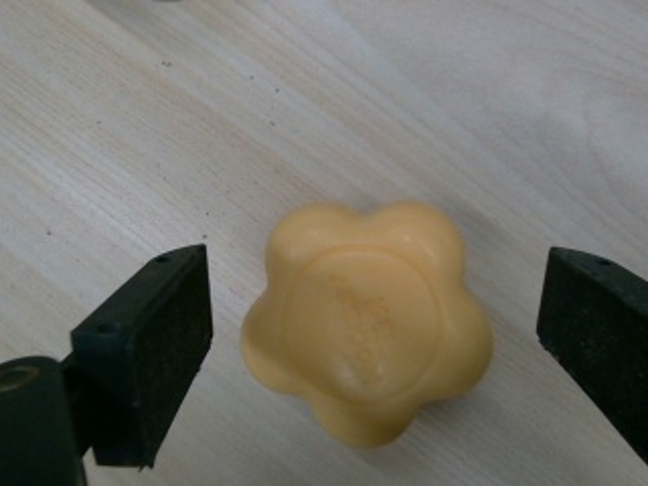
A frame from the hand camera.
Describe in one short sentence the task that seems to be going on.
The gripper seems to be lining up to grasp a flower-shaped object from a wooden surface.
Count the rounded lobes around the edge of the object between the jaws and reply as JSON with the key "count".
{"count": 5}
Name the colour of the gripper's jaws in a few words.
Black
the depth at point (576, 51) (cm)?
12.9
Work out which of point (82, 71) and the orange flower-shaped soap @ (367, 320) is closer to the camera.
orange flower-shaped soap @ (367, 320)
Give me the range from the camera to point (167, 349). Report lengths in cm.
7.6
